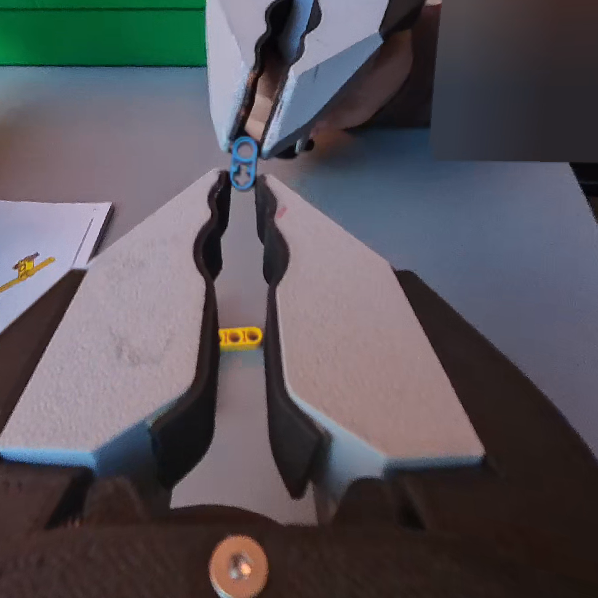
Q: Of the surface at (495, 385) and the surface at (290, 231), which one is farther from the camera?
A: The more distant is the surface at (290, 231).
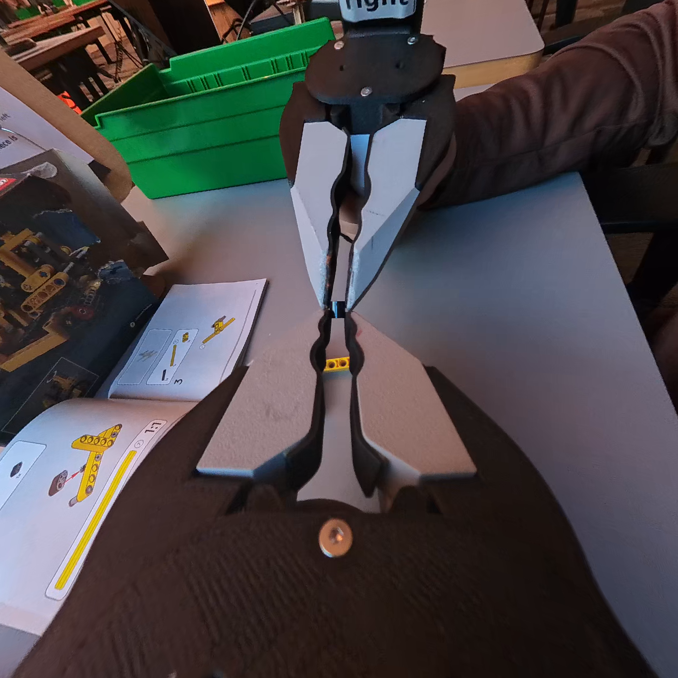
Q: Of the surface at (130, 36) and the surface at (333, 382), which one is farther from the camera?
A: The more distant is the surface at (130, 36).
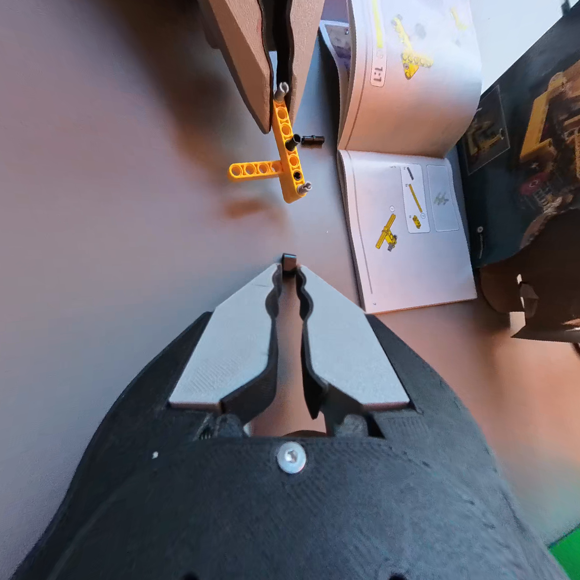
Q: Of the surface at (566, 443) and the surface at (36, 63), which one is farther from the camera?
A: The more distant is the surface at (566, 443).
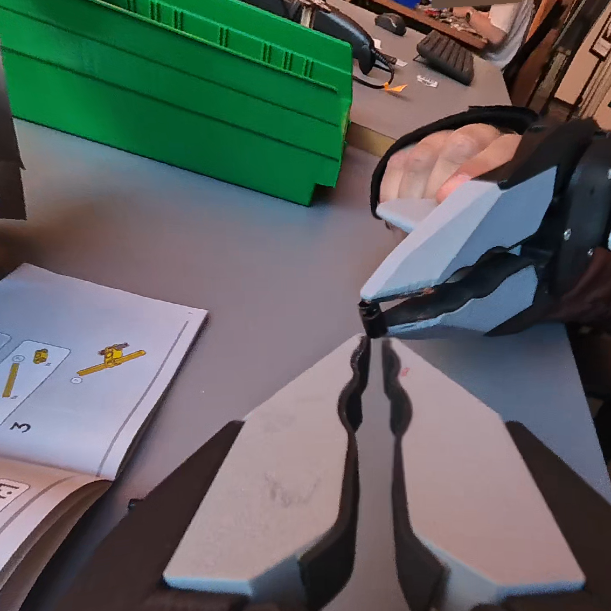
Q: Of the surface at (339, 71) and the surface at (91, 487), which one is farther from the camera?
A: The more distant is the surface at (339, 71).
